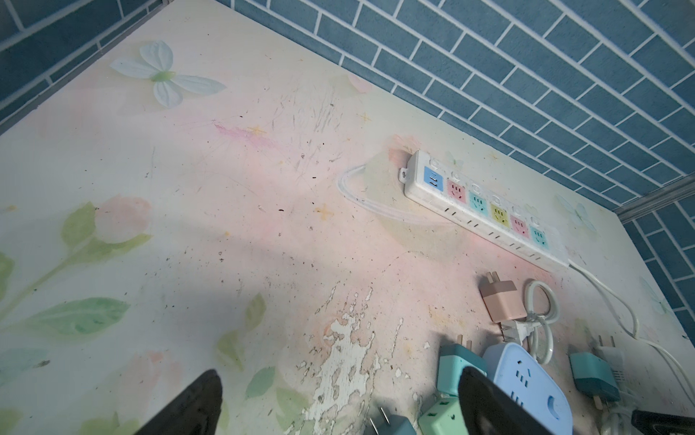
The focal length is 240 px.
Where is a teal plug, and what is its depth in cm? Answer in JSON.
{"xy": [594, 381], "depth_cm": 30.8}
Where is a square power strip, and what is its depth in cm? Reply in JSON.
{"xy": [438, 186], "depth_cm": 35.6}
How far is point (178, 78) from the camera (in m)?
0.310
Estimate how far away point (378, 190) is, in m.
0.349
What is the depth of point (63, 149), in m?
0.223
